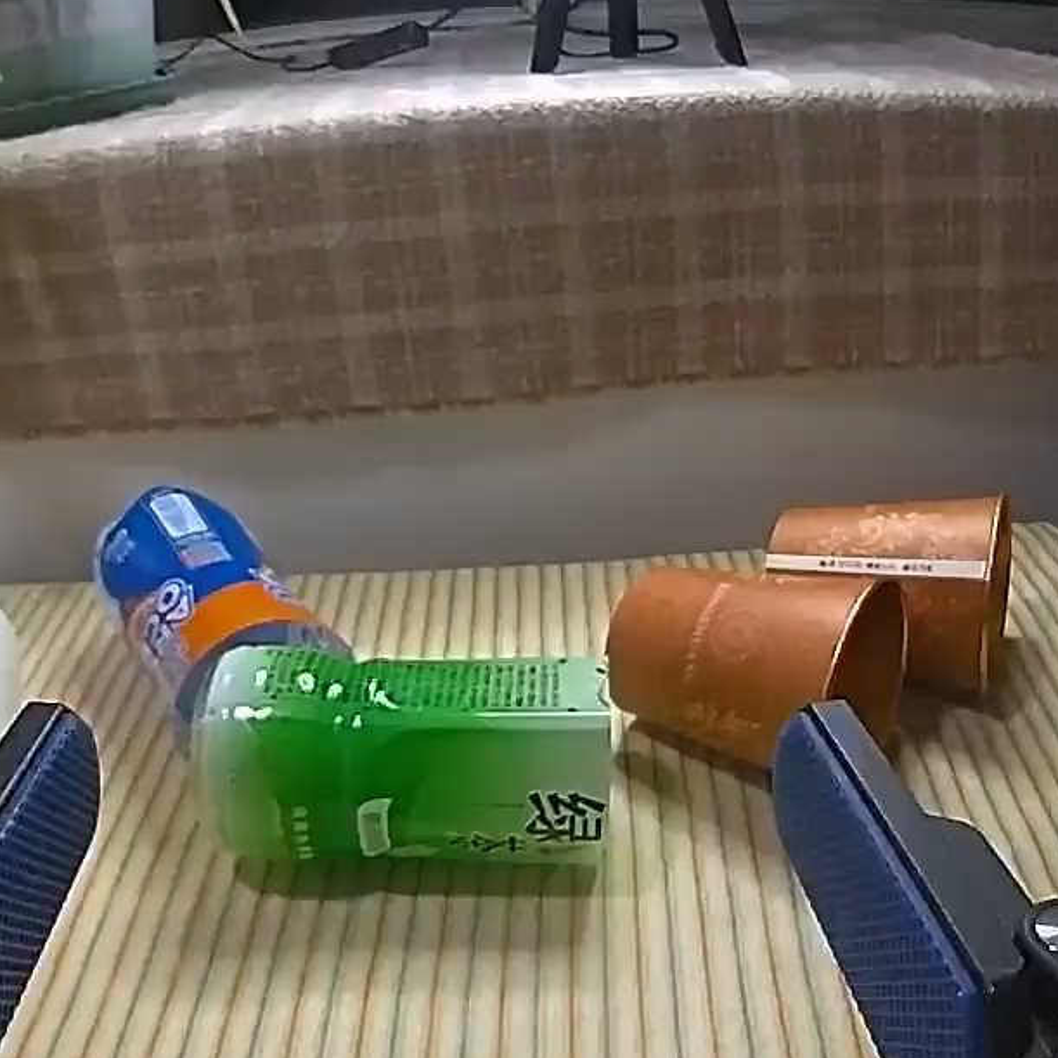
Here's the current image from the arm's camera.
Estimate the actual length of the green bottle. Measure in centimeters. Round it. Format: JSON
=> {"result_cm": 12}
Estimate the distance between the camera and the green bottle. Measure in centimeters. Round it. Format: JSON
=> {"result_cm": 28}
To pick up the green bottle, how wide is it across in centimeters? Round it. Format: JSON
=> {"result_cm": 6}
